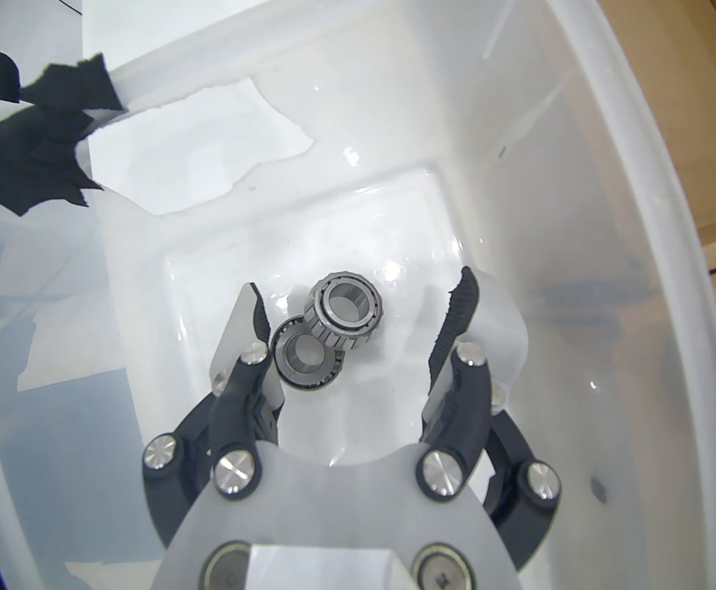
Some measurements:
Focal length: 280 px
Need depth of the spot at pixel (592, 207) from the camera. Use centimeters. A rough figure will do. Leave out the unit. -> 7
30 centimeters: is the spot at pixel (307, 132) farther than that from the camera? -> nope
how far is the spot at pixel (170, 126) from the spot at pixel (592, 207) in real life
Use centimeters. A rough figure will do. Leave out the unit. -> 22
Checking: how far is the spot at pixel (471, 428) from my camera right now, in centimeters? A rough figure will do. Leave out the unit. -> 7
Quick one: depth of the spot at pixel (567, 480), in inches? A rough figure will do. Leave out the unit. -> 5
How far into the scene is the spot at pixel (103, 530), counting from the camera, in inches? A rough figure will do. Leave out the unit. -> 14
